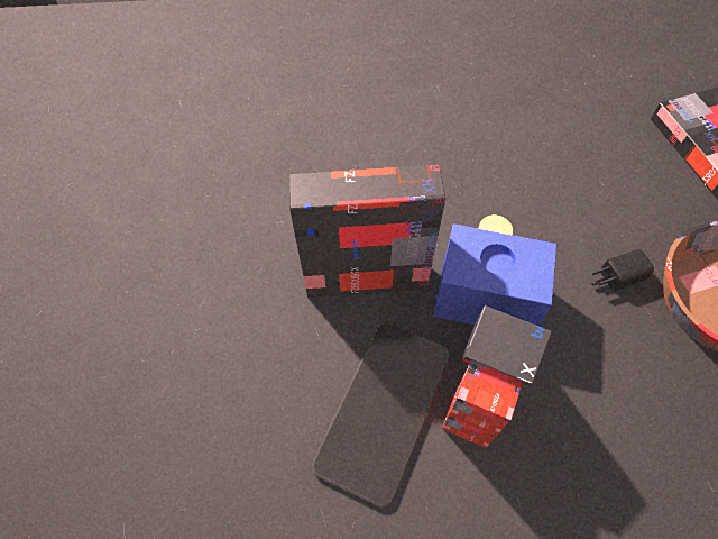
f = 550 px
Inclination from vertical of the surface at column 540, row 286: 90 deg
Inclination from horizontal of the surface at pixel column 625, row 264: 0 deg
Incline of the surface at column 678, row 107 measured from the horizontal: 0 deg
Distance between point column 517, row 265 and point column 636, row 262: 14.6 cm
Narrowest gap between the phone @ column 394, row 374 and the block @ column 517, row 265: 2.8 cm
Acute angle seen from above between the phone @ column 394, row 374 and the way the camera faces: 26 deg
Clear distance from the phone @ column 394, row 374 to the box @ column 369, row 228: 3.6 cm
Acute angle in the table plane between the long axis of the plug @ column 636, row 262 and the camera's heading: 71 deg
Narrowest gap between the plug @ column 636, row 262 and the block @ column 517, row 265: 5.3 cm
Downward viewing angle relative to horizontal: 60 deg
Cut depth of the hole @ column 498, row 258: 0.8 cm
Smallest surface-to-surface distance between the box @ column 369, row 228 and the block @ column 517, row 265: 1.2 cm
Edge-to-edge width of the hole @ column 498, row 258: 3.3 cm
